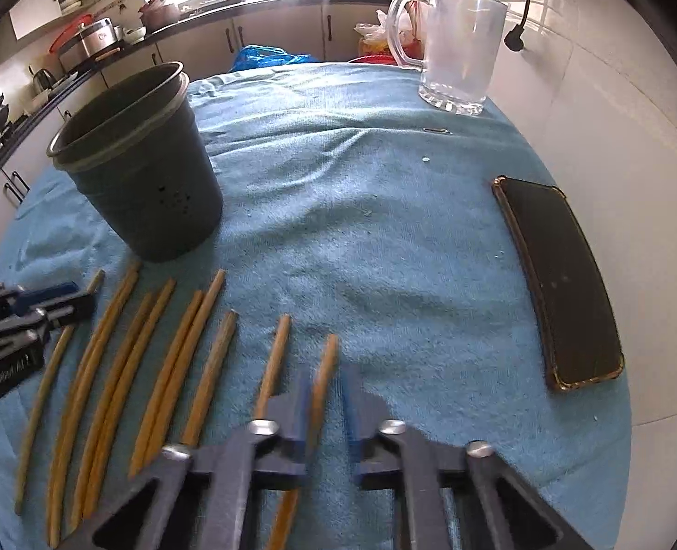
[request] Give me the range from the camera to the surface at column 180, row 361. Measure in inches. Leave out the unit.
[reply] 4.8
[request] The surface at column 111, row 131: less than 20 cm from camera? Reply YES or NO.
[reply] YES.
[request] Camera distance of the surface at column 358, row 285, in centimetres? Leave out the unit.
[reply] 14.8
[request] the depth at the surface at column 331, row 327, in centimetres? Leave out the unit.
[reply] 13.6
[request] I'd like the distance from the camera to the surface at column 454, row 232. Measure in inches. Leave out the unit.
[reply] 6.6
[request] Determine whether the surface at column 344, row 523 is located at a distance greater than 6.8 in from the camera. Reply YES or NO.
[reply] NO.
